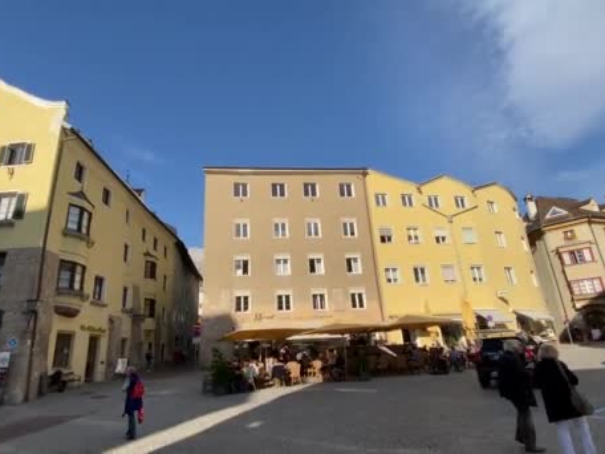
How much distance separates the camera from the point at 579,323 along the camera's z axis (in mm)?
39742

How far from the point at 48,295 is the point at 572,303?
4624 cm

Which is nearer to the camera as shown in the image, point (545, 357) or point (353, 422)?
point (545, 357)

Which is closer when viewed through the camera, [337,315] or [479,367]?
[479,367]

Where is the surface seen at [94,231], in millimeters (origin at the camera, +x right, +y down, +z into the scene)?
(-13805, 315, 24467)

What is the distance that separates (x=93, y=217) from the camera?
2436 centimetres

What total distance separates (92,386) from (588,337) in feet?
145

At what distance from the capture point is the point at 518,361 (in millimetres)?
7557

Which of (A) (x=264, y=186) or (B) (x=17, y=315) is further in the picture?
(A) (x=264, y=186)

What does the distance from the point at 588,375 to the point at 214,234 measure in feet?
82.8

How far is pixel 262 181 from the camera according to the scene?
34593mm

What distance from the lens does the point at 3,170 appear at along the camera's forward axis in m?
21.4

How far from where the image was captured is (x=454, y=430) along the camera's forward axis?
8915 millimetres

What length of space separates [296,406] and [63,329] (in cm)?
1537

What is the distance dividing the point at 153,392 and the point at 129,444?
10370 mm

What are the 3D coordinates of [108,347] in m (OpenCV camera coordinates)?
(-13.24, 8.17, 25.11)

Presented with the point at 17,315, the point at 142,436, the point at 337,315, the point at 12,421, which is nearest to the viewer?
the point at 142,436

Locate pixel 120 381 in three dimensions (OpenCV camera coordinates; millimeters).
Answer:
(-12141, 10277, 24576)

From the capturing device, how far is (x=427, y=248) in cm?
3508

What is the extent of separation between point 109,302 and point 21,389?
8.88m

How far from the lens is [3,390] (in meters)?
16.9

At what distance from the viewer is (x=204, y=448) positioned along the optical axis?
27.7 ft

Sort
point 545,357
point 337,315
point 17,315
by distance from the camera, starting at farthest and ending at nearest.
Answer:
point 337,315 > point 17,315 > point 545,357
